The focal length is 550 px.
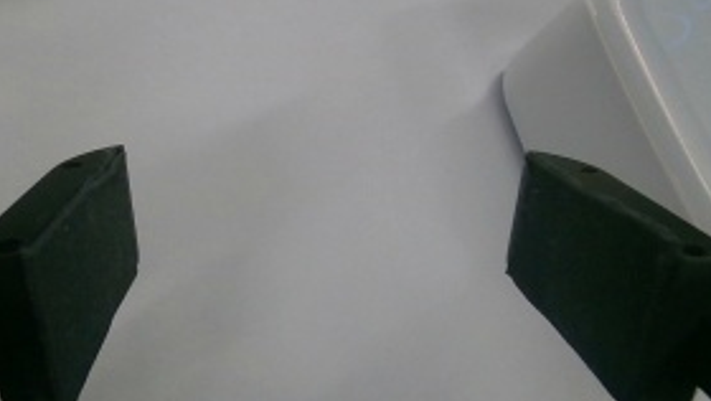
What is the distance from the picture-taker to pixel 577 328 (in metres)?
0.093

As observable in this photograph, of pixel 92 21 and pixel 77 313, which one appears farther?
pixel 92 21

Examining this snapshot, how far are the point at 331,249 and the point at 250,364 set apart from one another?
0.153 feet

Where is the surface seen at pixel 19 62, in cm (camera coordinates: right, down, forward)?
(-10.5, -4.4, 16.0)

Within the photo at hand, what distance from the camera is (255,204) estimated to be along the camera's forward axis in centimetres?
17.9

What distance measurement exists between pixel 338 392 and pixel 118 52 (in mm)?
132

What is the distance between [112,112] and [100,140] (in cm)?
1.1

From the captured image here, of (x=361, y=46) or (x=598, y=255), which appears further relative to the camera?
(x=361, y=46)

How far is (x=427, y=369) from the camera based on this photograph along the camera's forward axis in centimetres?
18.5

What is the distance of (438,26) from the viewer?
24.8 centimetres

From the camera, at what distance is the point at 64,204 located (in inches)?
2.88

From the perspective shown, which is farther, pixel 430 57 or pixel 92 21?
pixel 430 57

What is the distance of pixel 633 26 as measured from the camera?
18.7cm

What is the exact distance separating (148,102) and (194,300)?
6.7cm

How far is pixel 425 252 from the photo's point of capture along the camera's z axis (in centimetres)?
20.2

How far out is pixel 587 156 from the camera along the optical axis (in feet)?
0.681

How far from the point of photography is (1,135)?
0.494 feet

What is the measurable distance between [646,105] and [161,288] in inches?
6.23

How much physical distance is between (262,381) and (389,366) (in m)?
0.043

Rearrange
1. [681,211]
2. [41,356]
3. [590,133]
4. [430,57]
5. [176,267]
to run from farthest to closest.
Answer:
[430,57], [590,133], [681,211], [176,267], [41,356]

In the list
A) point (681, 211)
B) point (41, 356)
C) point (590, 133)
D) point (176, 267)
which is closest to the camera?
point (41, 356)

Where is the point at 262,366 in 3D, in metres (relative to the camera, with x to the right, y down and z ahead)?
(-0.028, 0.049, 0.161)

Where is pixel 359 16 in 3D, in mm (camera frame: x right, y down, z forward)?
(1, -76, 230)
